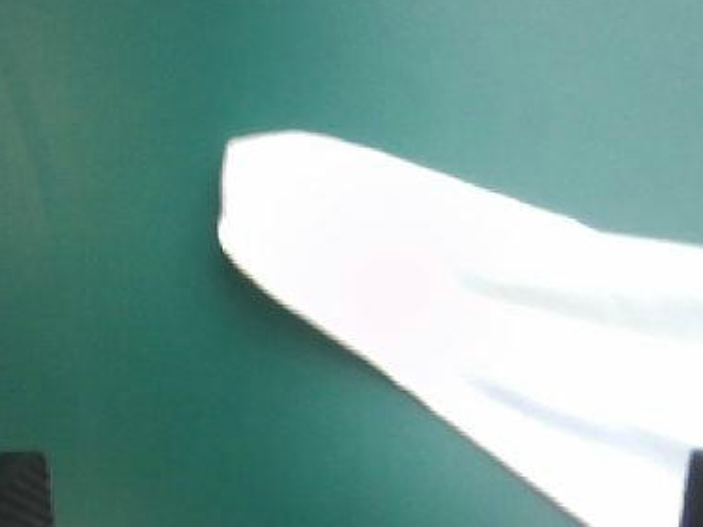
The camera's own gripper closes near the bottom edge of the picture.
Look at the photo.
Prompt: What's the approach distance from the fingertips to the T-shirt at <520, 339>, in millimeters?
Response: ~177 mm

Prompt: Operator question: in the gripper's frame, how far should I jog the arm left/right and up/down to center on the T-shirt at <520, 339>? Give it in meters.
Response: right 0.052 m, down 0.057 m

